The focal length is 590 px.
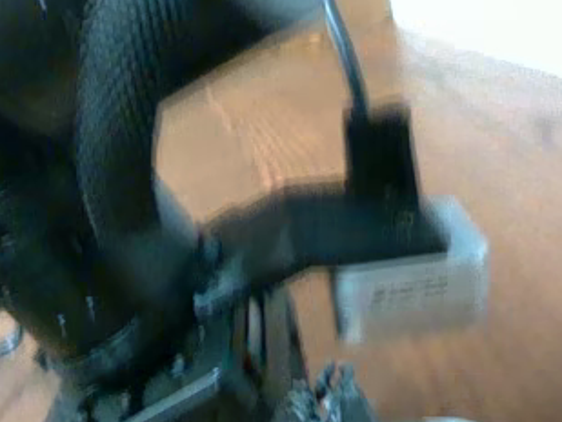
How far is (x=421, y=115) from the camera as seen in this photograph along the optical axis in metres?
0.609

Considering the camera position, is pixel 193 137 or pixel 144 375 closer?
pixel 144 375

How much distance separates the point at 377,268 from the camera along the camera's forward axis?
149 mm

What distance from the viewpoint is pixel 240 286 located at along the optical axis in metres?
0.154

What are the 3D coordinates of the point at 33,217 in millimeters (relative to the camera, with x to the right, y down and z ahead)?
(-58, 2, 140)

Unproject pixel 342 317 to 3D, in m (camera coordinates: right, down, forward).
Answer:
(0.016, 0.028, 0.155)

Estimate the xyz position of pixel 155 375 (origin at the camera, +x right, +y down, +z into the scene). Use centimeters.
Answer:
(-3.3, 4.3, 15.4)

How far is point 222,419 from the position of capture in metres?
0.136

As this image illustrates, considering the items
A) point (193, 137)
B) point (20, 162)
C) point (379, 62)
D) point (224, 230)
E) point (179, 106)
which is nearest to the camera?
point (20, 162)

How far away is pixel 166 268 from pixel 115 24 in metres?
0.077

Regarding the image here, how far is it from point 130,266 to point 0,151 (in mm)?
40

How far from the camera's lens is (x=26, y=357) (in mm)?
433

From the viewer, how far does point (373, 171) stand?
0.168m

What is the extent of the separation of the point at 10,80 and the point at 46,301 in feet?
0.194

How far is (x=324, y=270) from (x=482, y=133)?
43.1 cm

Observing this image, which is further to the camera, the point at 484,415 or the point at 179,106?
the point at 179,106

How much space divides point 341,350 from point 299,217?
0.205 meters

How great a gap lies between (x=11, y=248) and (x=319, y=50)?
2.725 feet

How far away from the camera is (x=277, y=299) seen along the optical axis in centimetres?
19.0

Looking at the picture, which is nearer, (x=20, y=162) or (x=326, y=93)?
(x=20, y=162)

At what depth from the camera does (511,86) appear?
2.003 feet

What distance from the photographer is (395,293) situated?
5.95 inches

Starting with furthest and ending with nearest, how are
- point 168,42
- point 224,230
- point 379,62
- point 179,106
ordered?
point 179,106
point 379,62
point 224,230
point 168,42
